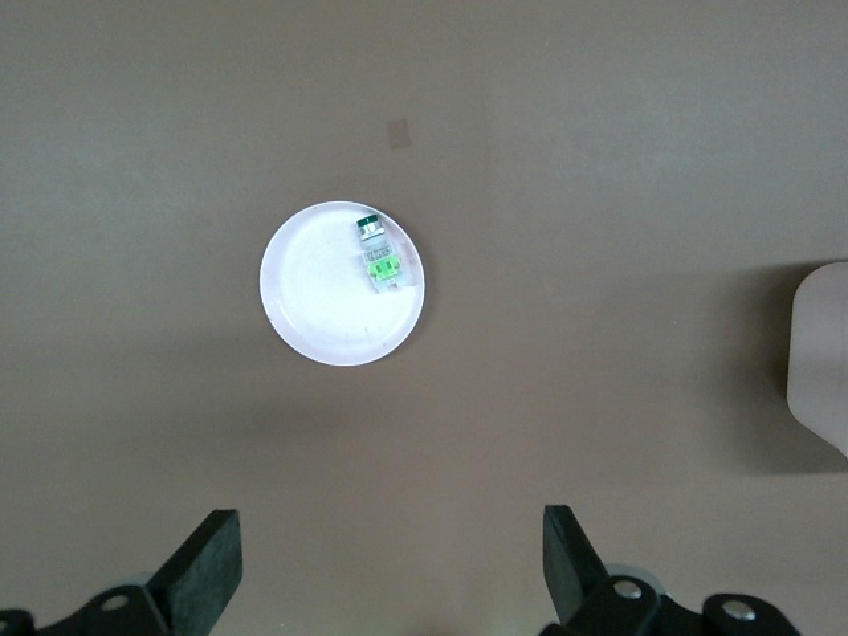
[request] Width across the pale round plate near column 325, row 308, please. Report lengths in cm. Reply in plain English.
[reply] The true width of the pale round plate near column 325, row 308 is 18.6 cm.
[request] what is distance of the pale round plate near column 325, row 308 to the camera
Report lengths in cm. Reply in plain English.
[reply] From the viewpoint of this photo, the pale round plate near column 325, row 308 is 59.6 cm away.
